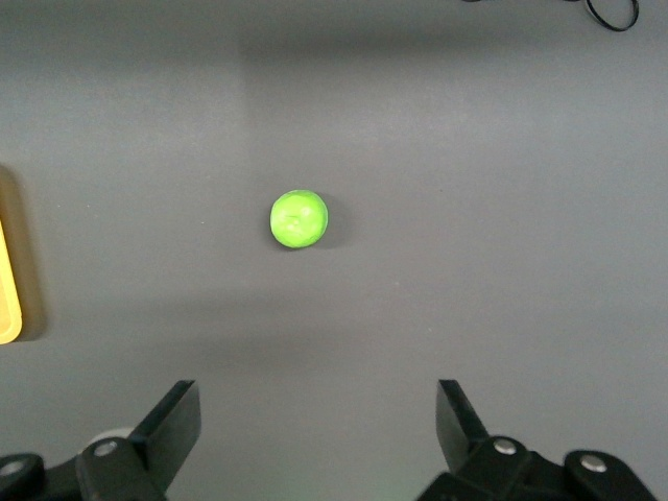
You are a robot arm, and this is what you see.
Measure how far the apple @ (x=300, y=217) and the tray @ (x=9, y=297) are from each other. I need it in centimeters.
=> Roughly 44.1 cm.
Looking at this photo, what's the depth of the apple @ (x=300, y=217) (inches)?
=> Roughly 19.8 in.
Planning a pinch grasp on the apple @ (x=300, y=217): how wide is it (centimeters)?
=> Roughly 7.5 cm.
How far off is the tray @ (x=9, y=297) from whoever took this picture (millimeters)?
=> Roughly 572 mm.
